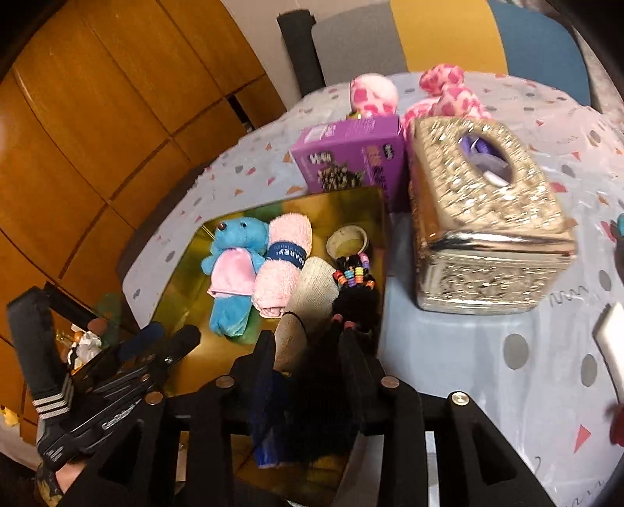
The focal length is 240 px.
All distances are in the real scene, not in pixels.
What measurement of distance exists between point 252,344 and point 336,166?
208mm

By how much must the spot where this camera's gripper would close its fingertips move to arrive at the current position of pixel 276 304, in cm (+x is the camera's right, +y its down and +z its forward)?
(-2.9, -0.7, 8.9)

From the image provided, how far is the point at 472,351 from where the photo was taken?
0.152 m

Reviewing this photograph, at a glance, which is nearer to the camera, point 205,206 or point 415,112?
point 415,112

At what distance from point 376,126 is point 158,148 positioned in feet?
3.250

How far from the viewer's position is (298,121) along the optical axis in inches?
21.43

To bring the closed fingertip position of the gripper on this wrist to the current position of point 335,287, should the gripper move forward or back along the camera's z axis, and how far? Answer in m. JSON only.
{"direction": "forward", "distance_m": 0.079}

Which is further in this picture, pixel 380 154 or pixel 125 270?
pixel 125 270

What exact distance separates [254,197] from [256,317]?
25.4 cm

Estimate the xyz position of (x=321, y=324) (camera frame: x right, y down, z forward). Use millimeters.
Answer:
(12, 42, 192)

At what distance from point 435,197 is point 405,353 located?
0.123 meters

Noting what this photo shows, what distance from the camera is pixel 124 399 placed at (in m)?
0.092

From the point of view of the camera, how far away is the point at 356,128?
21.1cm

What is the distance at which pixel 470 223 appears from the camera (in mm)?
107

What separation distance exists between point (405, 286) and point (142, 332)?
0.259 metres

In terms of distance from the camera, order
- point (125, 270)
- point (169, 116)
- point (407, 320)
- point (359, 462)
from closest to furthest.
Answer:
1. point (359, 462)
2. point (407, 320)
3. point (125, 270)
4. point (169, 116)

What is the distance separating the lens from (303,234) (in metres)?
0.263

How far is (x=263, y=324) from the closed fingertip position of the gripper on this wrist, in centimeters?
13.1

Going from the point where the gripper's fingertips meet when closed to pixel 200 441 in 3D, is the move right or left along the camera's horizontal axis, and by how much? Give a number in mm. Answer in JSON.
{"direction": "left", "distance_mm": 29}

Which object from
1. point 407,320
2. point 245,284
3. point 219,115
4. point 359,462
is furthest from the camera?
point 219,115

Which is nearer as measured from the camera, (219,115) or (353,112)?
(353,112)

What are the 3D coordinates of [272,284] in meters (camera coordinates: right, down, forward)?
(-0.033, 0.011, 0.226)

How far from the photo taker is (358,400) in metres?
0.071

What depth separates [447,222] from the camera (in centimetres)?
11.4

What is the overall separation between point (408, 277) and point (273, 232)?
6.14 inches

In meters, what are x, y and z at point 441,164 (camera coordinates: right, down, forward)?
(0.093, -0.074, 0.134)

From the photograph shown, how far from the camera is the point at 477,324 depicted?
0.161 m
